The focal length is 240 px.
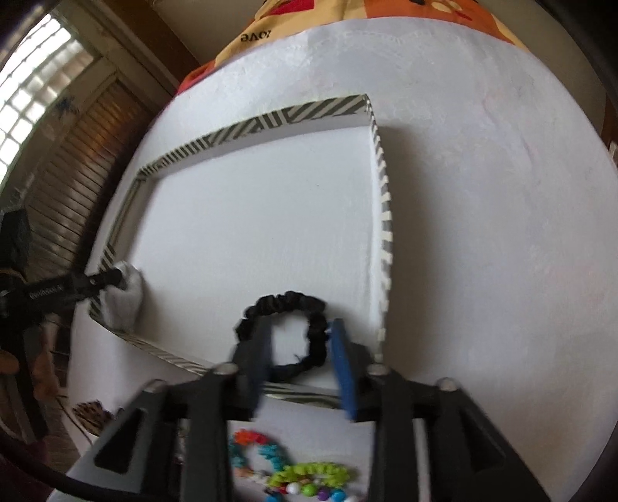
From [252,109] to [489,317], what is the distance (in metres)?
0.311

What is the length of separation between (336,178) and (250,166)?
0.310 ft

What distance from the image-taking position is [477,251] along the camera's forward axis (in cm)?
12.2

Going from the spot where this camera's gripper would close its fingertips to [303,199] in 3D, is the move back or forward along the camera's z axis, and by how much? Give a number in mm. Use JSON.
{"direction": "forward", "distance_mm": 53}

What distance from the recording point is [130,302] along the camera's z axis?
0.198 metres

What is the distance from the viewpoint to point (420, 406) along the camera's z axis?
6.6 cm

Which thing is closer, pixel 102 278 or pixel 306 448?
pixel 306 448

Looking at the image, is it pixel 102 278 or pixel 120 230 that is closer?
pixel 102 278

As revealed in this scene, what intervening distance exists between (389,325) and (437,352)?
3.5cm

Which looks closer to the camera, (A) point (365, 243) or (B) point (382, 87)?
(A) point (365, 243)

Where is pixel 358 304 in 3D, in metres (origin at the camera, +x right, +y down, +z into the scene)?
(0.036, 0.025, 0.139)

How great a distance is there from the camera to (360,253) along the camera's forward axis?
0.150 metres

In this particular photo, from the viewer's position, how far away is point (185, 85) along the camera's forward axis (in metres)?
0.306

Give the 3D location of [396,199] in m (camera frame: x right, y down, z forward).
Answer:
(0.071, -0.047, 0.156)

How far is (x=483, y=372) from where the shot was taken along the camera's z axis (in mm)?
96

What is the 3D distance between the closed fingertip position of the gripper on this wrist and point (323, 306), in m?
0.019

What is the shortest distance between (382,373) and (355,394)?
0.52 inches

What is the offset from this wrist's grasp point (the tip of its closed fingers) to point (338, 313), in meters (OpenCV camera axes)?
(0.023, -0.006, 0.012)

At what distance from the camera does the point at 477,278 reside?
0.117 m

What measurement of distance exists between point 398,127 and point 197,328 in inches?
9.82

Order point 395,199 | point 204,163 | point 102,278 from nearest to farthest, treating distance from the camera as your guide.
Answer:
point 395,199, point 102,278, point 204,163

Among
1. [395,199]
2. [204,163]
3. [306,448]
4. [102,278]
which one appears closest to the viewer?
[306,448]

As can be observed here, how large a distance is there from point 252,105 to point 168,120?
212mm

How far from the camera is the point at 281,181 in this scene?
19.8cm

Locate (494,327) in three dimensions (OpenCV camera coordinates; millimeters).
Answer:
(118, 38, 102)

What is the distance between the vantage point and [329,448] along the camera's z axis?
0.370 ft

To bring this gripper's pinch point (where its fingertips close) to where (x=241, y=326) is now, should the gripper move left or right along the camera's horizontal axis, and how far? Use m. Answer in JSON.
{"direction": "left", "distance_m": 0.039}
